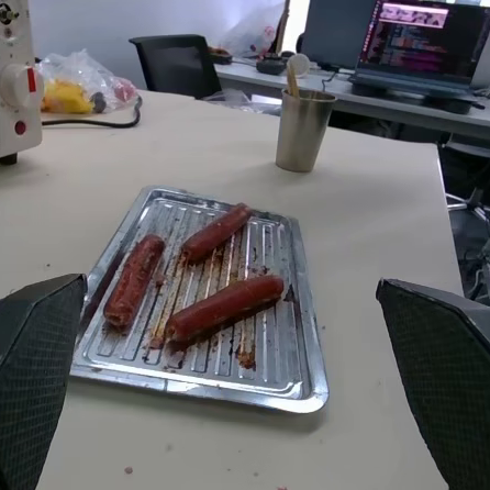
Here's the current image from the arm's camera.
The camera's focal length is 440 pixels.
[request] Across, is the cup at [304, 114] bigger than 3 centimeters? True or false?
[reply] true
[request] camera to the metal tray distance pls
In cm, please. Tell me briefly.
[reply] 25 centimeters.
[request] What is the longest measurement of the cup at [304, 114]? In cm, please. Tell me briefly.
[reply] I make the cup at [304, 114] about 11 centimeters.
